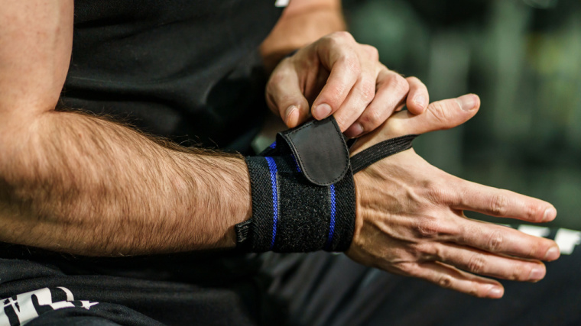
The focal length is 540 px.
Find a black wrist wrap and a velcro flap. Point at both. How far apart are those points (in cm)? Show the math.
Black wrist wrap: at (306, 190), depth ≈ 37.9 cm
Velcro flap: at (319, 150), depth ≈ 37.8 cm
Gap in the image plane ≈ 2.9 cm
Depth gap = 37.9 − 37.8 = 0.1 cm
Distance = √(gap in the image plane² + depth gap²) = √(2.9² + 0.1²) = 2.9 cm
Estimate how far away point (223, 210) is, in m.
0.375
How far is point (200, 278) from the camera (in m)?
0.435
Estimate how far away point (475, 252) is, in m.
0.406
